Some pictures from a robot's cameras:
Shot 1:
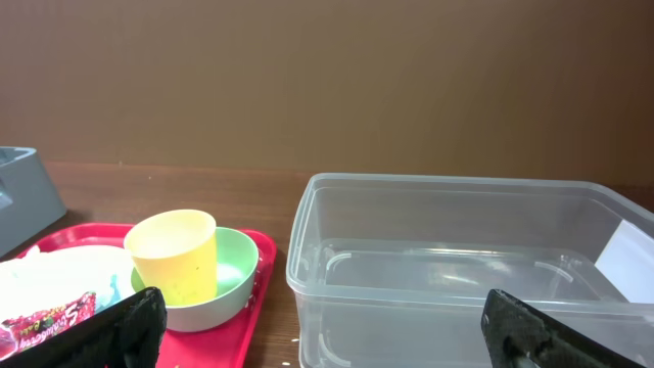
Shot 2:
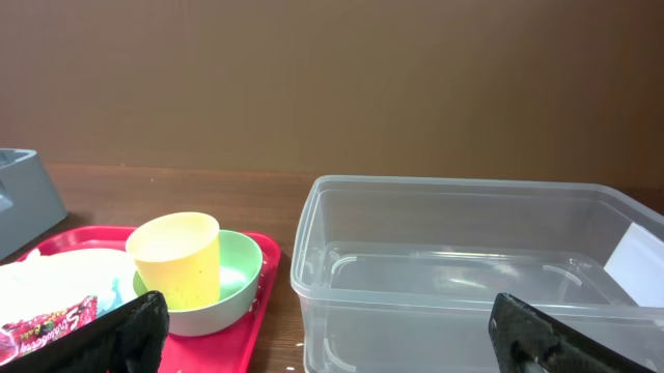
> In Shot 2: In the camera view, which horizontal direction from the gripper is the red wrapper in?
left
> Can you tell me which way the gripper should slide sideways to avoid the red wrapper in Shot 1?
right
